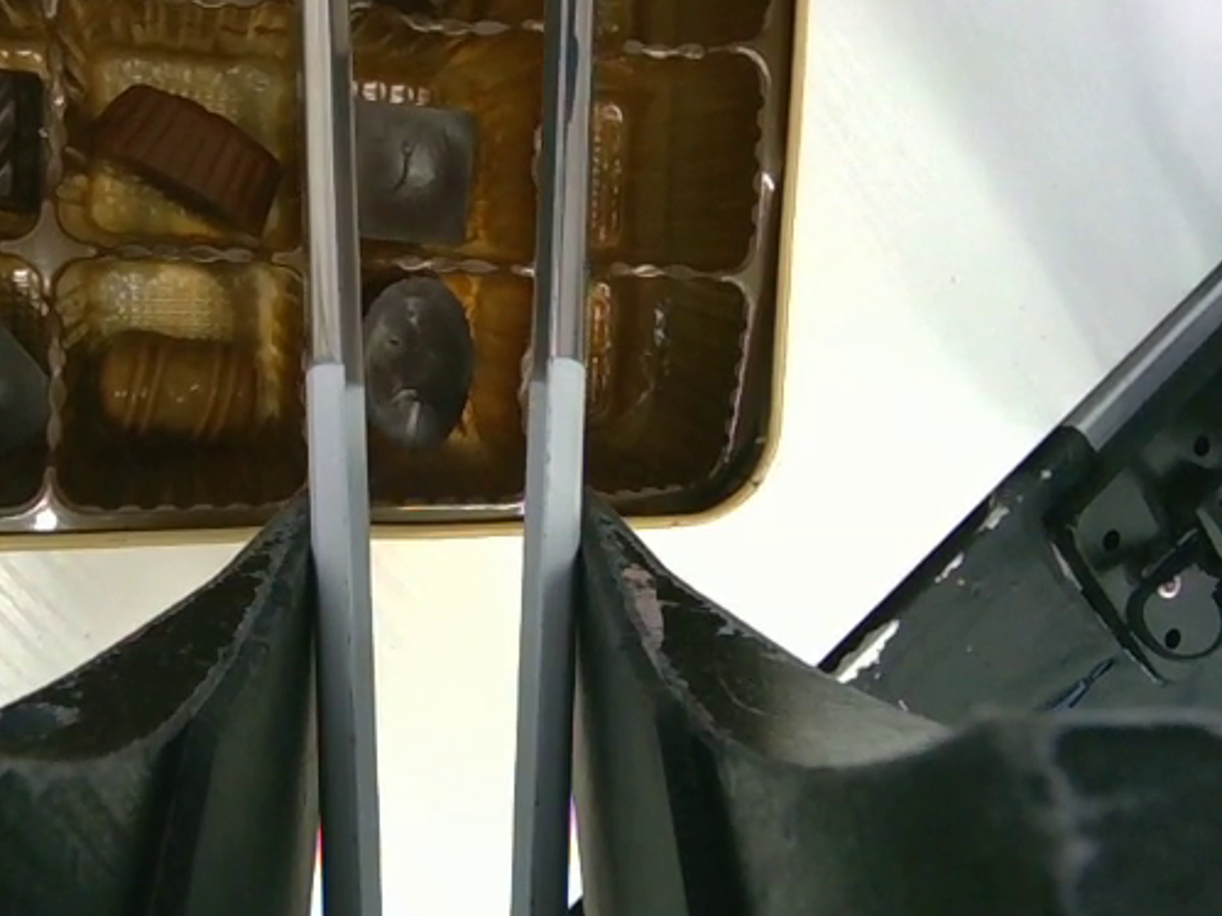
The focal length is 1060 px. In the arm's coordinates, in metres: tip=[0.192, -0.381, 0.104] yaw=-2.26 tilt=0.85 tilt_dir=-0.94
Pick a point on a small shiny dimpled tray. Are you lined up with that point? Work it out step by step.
Small shiny dimpled tray: pixel (8, 229)
Where the gripper would land if lowered straight down: (386, 467)
Error right in the image ~ -0.065 m
Error up in the image ~ 0.044 m
Image right, in the arm's axes = (cos(yaw), sin(yaw)) = (cos(-2.26), sin(-2.26)) = (-0.636, -0.772)
Image up, in the arm's axes = (-sin(yaw), cos(yaw)) = (0.772, -0.636)
Move = error right * image right + error up * image up = -0.065 * (-0.636, -0.772) + 0.044 * (0.772, -0.636) = (0.075, 0.022) m
New position = tip + move = (0.192, -0.381) + (0.075, 0.022) = (0.267, -0.359) m
Length of the move = sqrt(0.075**2 + 0.022**2) = 0.078 m
Lined up (within 0.02 m)? 0.078 >= 0.02, so no
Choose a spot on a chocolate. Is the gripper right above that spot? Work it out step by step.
Chocolate: pixel (189, 153)
Where the gripper would land if lowered straight down: (386, 467)
Error right in the image ~ -0.033 m
Error up in the image ~ 0.058 m
Image right, in the arm's axes = (cos(yaw), sin(yaw)) = (cos(-2.26), sin(-2.26)) = (-0.636, -0.772)
Image up, in the arm's axes = (-sin(yaw), cos(yaw)) = (0.772, -0.636)
Move = error right * image right + error up * image up = -0.033 * (-0.636, -0.772) + 0.058 * (0.772, -0.636) = (0.066, -0.011) m
New position = tip + move = (0.192, -0.381) + (0.066, -0.011) = (0.258, -0.392) m
Length of the move = sqrt(0.066**2 + (-0.011)**2) = 0.067 m
Lined up (within 0.02 m)? 0.067 >= 0.02, so no
